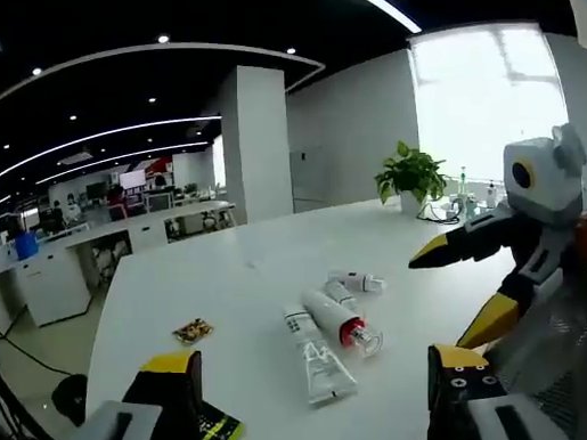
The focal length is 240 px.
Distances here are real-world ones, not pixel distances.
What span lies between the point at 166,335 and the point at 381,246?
0.626 meters

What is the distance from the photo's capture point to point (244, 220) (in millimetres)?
2933

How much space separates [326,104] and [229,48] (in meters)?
1.673

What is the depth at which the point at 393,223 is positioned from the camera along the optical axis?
974mm

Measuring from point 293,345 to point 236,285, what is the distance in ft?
0.866

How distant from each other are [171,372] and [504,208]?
28.8 centimetres

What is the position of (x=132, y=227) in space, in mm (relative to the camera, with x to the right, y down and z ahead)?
(-1542, 35, 1935)

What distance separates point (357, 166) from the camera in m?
3.035

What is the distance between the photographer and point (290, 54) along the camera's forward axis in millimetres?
2597

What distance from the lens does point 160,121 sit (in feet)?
13.073

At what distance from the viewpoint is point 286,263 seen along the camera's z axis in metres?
0.650

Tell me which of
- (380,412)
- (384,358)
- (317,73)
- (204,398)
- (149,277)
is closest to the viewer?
(380,412)

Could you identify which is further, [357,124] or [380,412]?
[357,124]

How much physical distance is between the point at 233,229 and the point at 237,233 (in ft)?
0.292

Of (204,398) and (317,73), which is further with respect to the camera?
(317,73)

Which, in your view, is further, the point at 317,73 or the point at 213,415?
the point at 317,73

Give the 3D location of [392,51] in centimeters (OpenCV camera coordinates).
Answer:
(117.7, -215.8, 229.9)

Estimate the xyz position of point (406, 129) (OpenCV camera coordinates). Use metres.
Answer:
(1.259, -1.063, 2.398)

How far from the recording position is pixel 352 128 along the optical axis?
298.5 cm

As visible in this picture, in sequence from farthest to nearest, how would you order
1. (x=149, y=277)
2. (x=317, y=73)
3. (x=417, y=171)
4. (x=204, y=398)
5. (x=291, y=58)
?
1. (x=317, y=73)
2. (x=291, y=58)
3. (x=417, y=171)
4. (x=149, y=277)
5. (x=204, y=398)

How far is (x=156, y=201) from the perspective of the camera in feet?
11.113

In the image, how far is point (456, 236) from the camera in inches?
7.47

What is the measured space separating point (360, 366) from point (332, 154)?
3.304 metres
